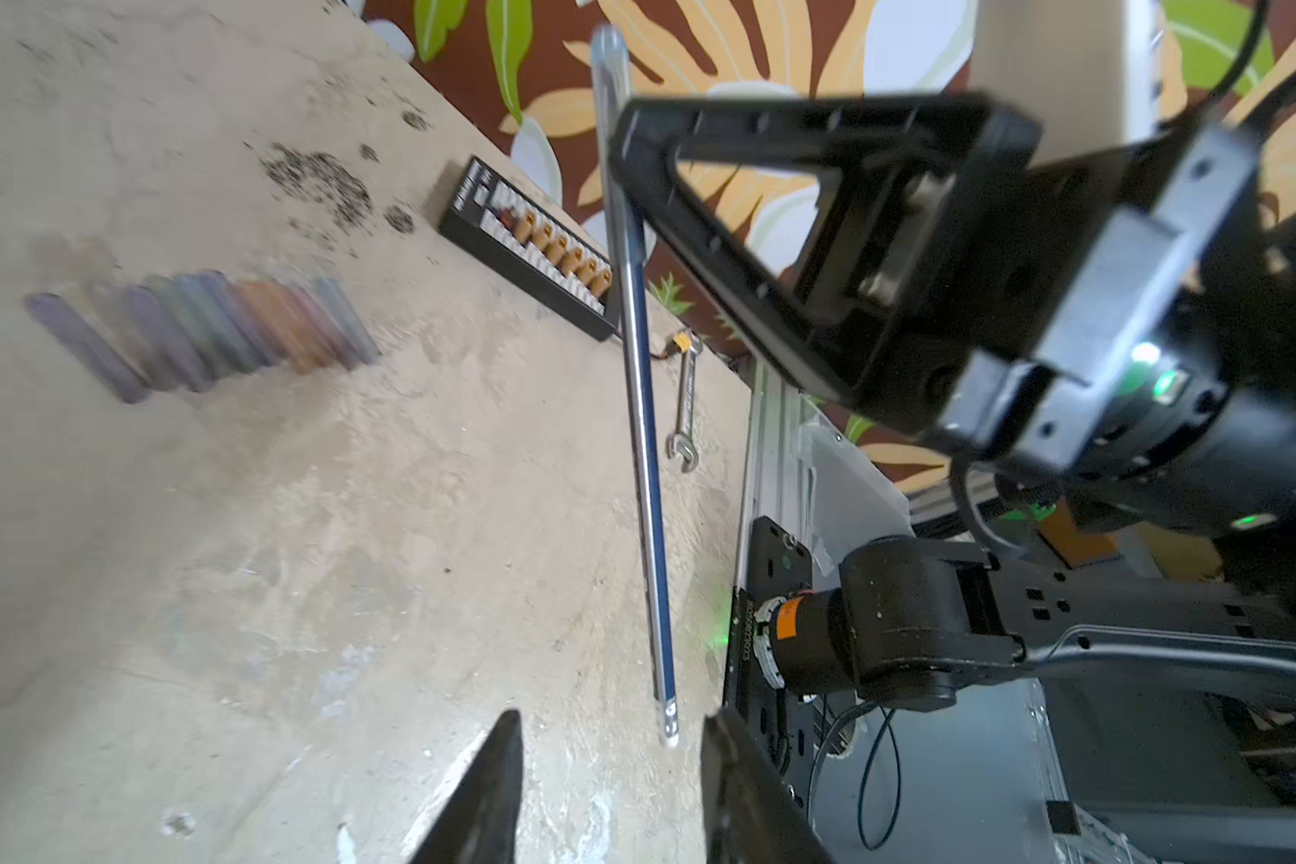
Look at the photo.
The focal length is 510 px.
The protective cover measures 0.05m across.
